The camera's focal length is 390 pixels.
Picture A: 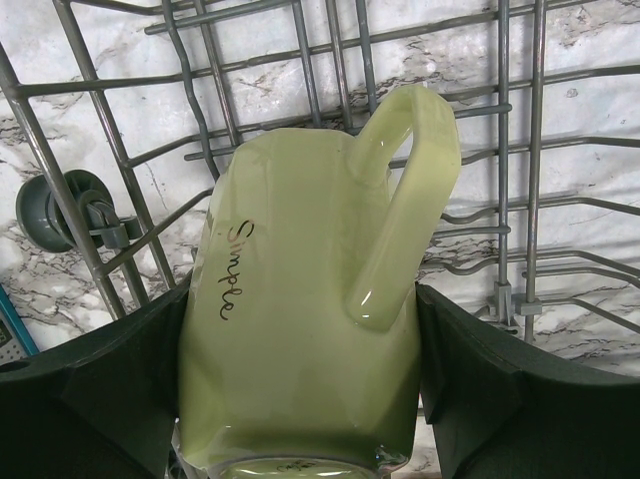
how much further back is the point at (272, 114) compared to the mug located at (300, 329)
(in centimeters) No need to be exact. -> 9 cm
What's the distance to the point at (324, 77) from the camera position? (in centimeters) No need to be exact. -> 18 cm
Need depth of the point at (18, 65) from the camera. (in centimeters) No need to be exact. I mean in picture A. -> 20 cm
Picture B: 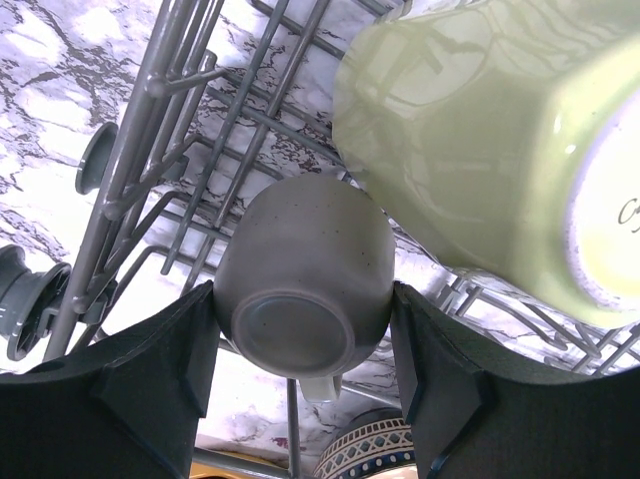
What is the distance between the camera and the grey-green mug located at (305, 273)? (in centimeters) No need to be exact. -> 11 cm
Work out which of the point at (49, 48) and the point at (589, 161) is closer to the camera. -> the point at (589, 161)
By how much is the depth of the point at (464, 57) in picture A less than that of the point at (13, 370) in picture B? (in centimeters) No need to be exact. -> 4 cm
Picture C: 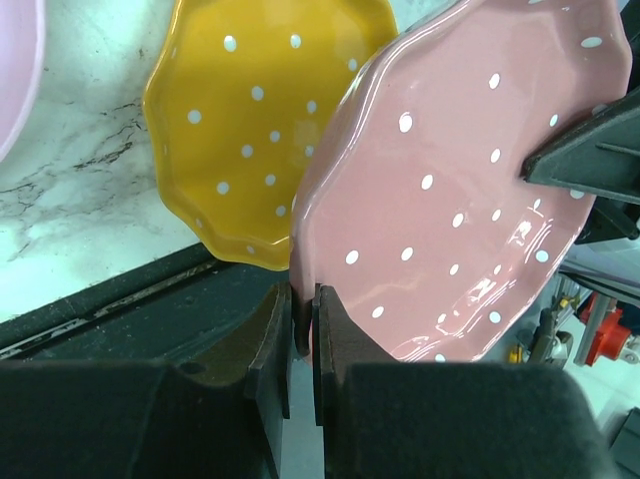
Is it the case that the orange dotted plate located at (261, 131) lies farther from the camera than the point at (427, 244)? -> yes
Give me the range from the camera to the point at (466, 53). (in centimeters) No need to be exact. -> 14 cm
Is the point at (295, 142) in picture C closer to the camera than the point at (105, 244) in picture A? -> no
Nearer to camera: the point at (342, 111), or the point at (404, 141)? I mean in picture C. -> the point at (342, 111)
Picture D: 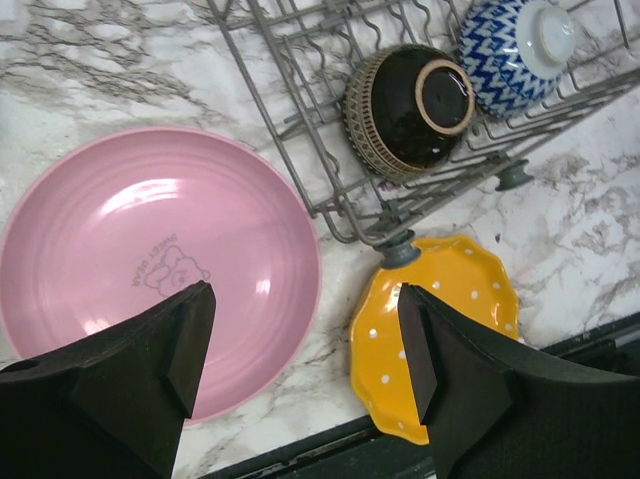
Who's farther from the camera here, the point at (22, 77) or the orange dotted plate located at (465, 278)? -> the orange dotted plate located at (465, 278)
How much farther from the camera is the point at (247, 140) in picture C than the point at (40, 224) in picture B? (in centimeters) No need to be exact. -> 6 cm
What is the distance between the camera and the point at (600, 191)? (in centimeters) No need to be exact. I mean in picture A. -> 19 cm
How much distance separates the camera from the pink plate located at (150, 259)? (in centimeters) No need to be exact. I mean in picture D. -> 27 cm
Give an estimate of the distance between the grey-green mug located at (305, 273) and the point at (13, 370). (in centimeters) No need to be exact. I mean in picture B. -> 21 cm
